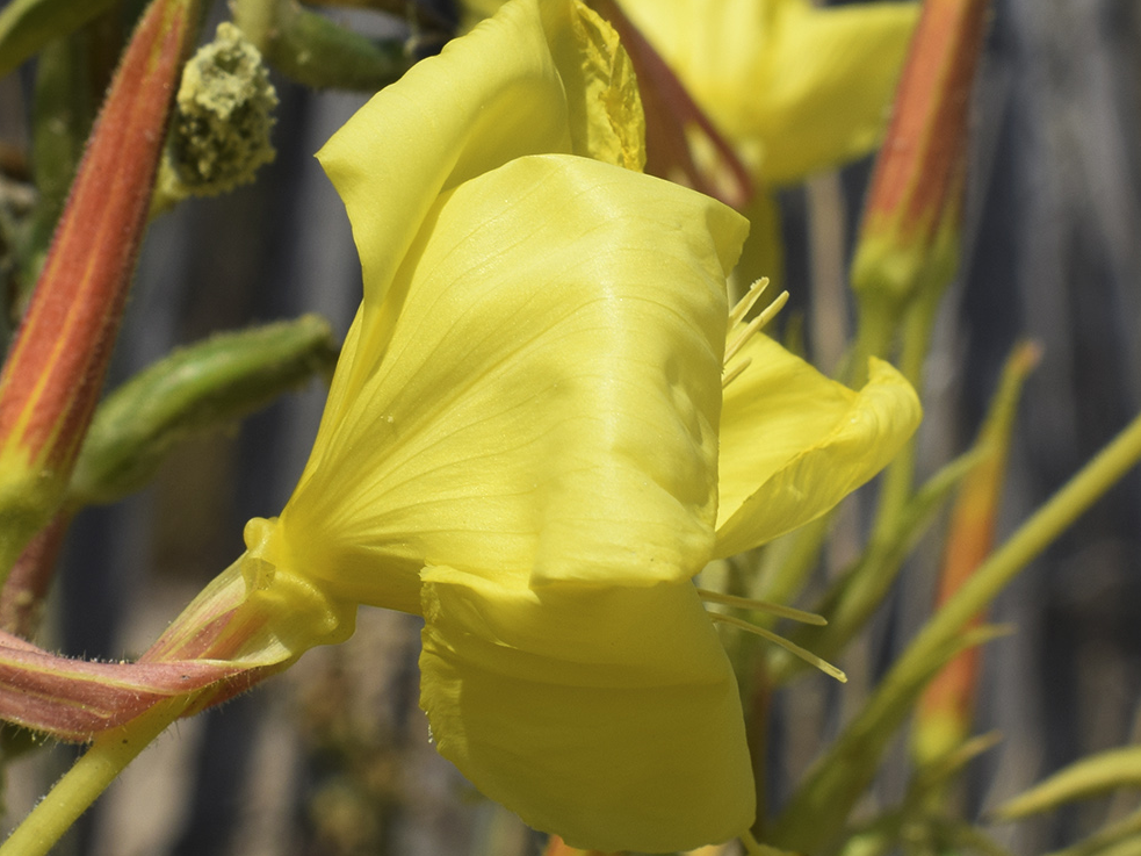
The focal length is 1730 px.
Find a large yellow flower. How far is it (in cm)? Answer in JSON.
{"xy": [558, 433], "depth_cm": 11.4}
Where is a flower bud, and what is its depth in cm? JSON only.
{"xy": [80, 286], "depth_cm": 13.5}
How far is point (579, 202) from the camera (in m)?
0.121
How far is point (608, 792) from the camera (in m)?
0.120
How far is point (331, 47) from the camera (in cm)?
15.3
